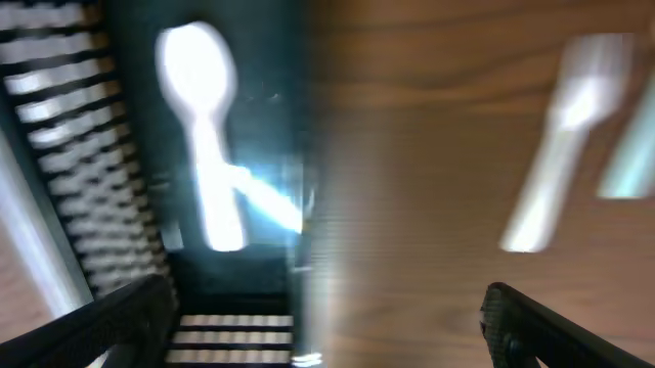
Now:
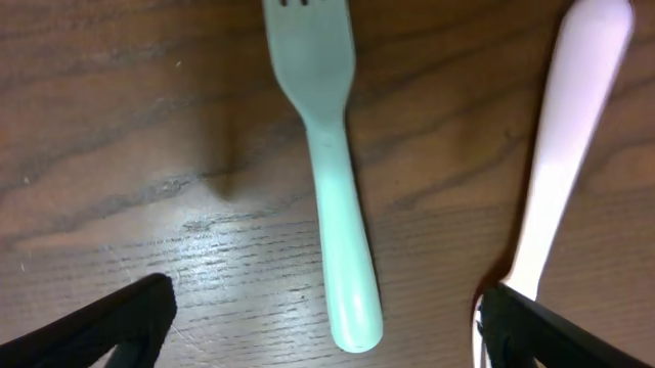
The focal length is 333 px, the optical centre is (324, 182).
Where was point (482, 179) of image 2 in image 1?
out of view
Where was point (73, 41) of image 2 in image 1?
out of view
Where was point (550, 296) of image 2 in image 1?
out of view
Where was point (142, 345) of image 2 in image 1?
on the gripper
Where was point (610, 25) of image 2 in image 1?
out of view
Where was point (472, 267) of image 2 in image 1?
out of view
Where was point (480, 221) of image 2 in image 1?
out of view
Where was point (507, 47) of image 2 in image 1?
out of view
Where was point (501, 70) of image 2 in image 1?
out of view
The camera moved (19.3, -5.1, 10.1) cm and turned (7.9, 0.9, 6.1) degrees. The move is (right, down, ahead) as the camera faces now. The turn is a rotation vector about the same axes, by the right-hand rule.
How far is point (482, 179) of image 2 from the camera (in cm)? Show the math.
Same point in image 1: out of view, so can't triangulate
Estimated depth ≈ 12.8 cm
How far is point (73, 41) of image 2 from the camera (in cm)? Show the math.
Same point in image 1: out of view, so can't triangulate
Estimated depth ≈ 10.3 cm
